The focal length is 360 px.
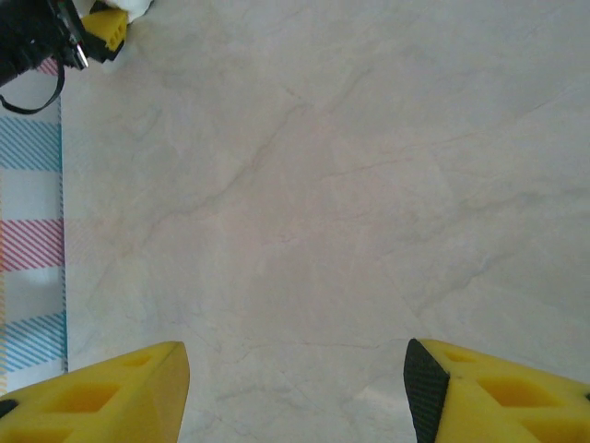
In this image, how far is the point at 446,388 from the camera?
7.0 cm

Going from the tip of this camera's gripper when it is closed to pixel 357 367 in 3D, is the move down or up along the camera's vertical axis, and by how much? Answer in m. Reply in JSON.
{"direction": "down", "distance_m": 0.064}

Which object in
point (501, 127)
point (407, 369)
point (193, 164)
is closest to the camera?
point (407, 369)

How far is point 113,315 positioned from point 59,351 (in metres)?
0.273

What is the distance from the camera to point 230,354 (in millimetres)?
334

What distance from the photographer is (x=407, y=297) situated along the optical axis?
0.222 meters

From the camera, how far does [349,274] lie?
248mm

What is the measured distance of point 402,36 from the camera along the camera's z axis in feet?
0.717

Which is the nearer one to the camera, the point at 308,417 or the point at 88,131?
the point at 308,417

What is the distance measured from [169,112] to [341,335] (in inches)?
11.51

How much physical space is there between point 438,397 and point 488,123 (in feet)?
0.539

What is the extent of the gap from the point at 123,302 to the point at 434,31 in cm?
45.8

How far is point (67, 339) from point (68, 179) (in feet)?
0.905

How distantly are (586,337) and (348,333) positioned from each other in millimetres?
130

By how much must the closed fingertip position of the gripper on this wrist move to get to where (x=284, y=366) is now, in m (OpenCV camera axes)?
(-0.007, 0.081, 0.197)

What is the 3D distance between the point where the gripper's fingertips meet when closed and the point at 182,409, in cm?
3.2

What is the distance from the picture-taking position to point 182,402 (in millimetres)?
92

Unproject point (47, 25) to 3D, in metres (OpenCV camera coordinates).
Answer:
(-0.232, -0.188, 0.343)

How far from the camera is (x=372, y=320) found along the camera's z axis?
23.7cm

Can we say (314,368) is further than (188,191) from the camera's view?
No

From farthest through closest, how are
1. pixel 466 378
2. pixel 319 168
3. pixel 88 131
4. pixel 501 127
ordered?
1. pixel 88 131
2. pixel 319 168
3. pixel 501 127
4. pixel 466 378

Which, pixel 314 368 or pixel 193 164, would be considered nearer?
pixel 314 368

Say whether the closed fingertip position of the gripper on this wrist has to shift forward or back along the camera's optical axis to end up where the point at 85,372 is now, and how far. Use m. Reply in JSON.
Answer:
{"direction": "back", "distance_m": 0.019}

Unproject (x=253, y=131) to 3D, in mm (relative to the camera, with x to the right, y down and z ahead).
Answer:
(-31, -77, 305)

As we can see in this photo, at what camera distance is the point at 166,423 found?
0.080 m

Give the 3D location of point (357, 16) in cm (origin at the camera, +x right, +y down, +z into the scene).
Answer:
(4.4, -13.7, 23.8)

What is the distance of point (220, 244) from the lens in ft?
1.109
